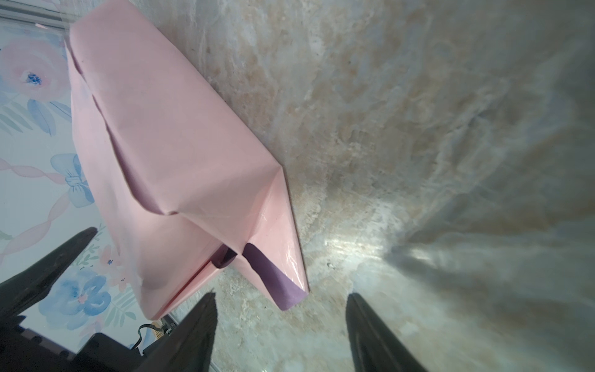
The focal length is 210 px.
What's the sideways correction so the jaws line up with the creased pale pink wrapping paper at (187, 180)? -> Left: 50 millimetres
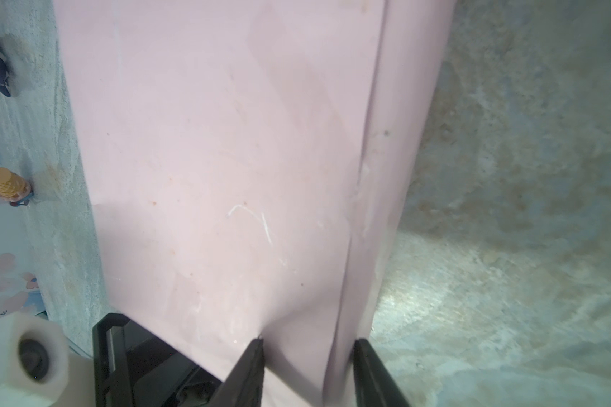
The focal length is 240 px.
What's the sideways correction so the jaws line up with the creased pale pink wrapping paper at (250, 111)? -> Left: 20 millimetres
